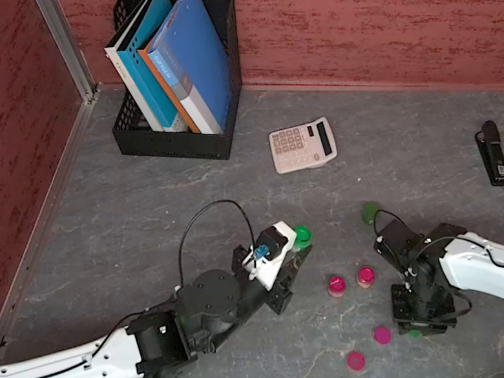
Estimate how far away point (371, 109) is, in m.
1.199
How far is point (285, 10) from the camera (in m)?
1.083
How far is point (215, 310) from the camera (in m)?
0.539
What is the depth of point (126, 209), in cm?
100.5
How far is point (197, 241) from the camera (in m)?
0.960
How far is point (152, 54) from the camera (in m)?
0.868
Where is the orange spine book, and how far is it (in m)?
(145, 53), 0.878 m
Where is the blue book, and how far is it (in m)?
(192, 55), 1.063 m
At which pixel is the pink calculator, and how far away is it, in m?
(311, 144), 1.087 m
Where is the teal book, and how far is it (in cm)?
(156, 7), 96.4 cm
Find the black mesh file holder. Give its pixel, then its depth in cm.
(133, 127), 113.7 cm
